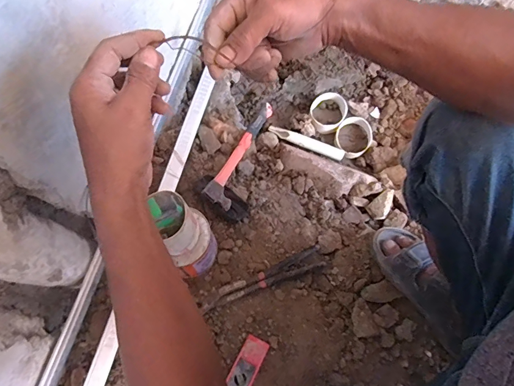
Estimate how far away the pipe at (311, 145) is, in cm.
87.0
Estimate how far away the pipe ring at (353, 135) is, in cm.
88.4
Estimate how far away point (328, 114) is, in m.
0.881
